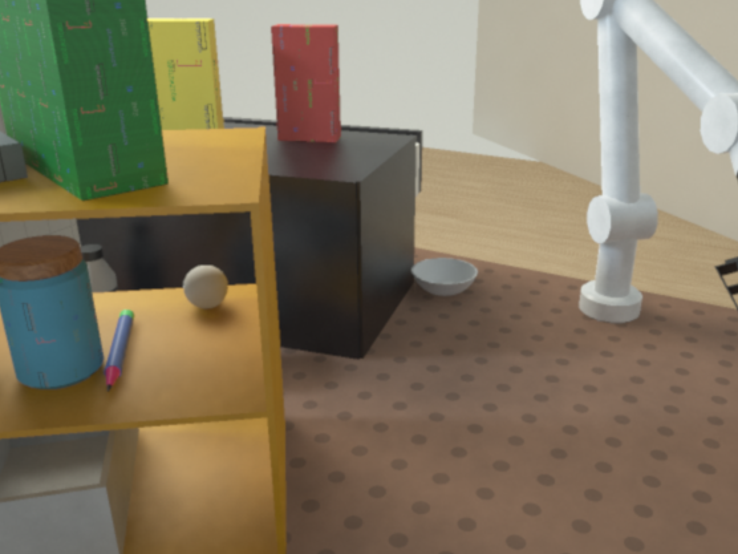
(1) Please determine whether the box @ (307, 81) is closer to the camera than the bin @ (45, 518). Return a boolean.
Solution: False
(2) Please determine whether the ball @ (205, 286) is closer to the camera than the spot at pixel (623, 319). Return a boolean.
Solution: True
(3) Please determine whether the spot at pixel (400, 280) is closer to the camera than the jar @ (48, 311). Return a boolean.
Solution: False
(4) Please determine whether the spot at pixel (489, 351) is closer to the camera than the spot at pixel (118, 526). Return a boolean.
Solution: False
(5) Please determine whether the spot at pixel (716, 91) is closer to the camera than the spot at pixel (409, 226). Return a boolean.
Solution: True
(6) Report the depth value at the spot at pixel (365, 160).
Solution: Somewhere near 95.3 centimetres.
